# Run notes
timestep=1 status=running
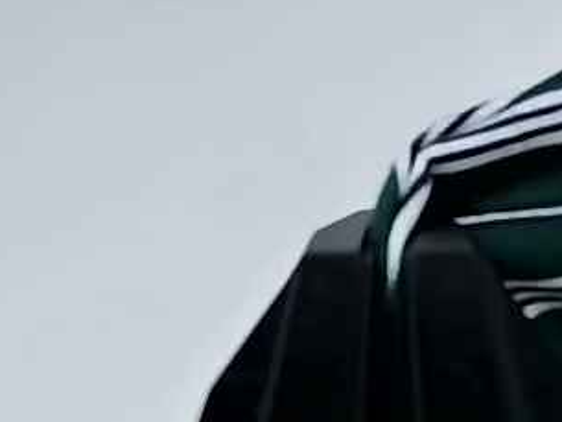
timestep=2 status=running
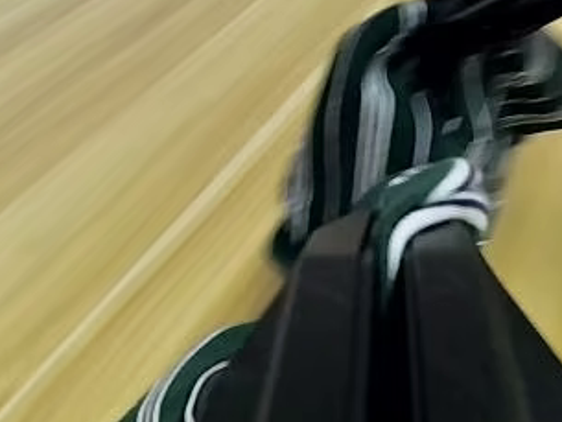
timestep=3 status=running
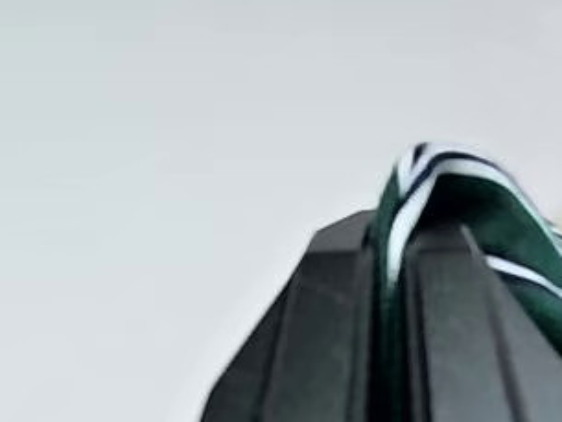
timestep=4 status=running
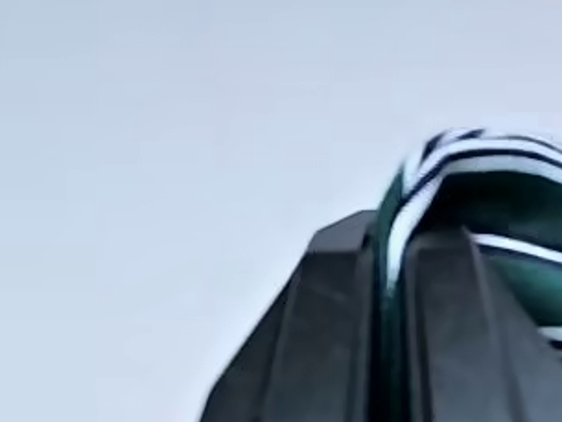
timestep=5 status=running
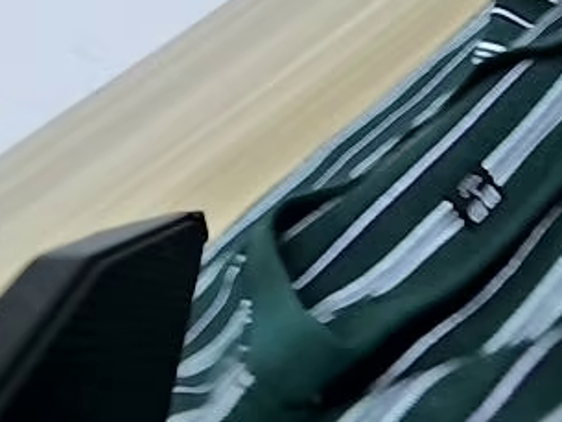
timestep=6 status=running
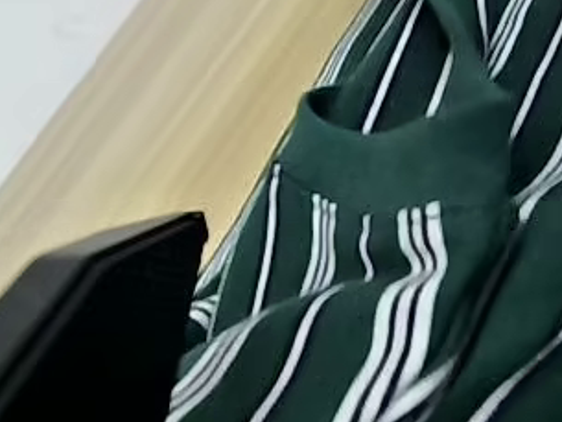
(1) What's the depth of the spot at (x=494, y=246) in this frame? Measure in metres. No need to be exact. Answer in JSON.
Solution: {"value_m": 0.11}
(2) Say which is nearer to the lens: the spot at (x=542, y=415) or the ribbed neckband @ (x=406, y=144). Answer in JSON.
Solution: {"value": "spot at (x=542, y=415)"}
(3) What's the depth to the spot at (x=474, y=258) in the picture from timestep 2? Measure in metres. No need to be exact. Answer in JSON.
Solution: {"value_m": 0.07}
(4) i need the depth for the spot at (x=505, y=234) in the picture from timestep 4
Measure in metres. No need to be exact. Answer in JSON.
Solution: {"value_m": 0.09}
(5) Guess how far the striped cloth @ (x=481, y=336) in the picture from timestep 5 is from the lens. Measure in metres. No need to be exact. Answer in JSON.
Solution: {"value_m": 0.15}
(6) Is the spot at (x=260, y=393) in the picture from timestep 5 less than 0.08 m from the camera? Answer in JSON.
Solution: {"value": false}
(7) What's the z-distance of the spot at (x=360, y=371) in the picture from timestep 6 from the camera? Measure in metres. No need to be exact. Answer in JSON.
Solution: {"value_m": 0.11}
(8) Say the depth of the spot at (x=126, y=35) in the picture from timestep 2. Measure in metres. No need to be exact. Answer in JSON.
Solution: {"value_m": 0.58}
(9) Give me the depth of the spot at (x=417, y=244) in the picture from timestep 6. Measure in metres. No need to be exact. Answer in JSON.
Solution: {"value_m": 0.12}
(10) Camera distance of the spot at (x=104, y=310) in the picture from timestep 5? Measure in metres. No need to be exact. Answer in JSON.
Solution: {"value_m": 0.07}
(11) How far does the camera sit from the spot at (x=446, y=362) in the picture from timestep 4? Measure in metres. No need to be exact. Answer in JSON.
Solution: {"value_m": 0.06}
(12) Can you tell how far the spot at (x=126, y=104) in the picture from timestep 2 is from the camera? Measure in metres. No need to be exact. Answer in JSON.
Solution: {"value_m": 0.49}
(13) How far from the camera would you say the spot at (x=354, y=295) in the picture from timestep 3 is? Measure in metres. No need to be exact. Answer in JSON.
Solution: {"value_m": 0.07}
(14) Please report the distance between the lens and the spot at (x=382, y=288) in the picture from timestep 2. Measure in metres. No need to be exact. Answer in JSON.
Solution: {"value_m": 0.07}
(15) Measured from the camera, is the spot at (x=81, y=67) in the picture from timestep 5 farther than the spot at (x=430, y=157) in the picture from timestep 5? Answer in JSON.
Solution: {"value": true}
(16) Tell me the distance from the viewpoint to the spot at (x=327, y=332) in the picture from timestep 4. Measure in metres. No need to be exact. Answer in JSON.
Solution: {"value_m": 0.07}
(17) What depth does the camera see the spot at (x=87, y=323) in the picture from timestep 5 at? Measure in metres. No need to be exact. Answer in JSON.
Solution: {"value_m": 0.07}
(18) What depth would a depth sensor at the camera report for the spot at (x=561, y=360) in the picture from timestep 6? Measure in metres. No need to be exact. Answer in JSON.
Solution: {"value_m": 0.09}
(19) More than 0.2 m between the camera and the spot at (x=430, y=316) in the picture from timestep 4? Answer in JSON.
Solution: {"value": false}
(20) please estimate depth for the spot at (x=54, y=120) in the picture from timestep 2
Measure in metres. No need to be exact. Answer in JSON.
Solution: {"value_m": 0.50}
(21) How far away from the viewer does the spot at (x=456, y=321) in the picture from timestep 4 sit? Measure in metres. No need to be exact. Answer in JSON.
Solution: {"value_m": 0.06}
